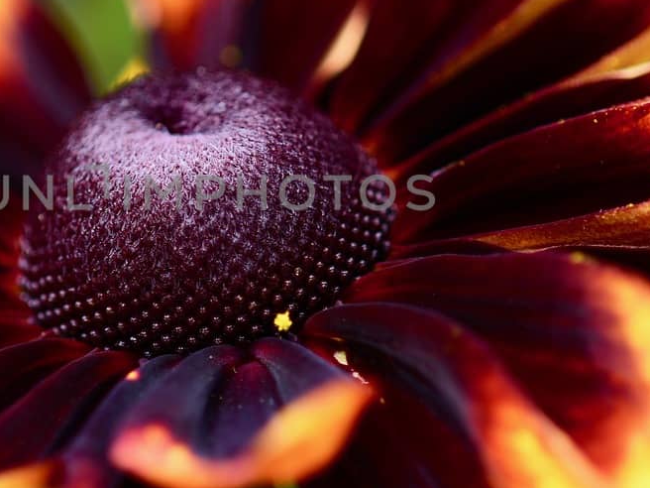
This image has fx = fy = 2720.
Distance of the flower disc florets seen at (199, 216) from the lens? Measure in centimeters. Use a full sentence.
In camera coordinates, the flower disc florets seen at (199, 216) has a depth of 13.8 cm.

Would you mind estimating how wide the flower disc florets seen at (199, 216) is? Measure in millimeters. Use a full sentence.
The flower disc florets seen at (199, 216) is roughly 19 mm across.

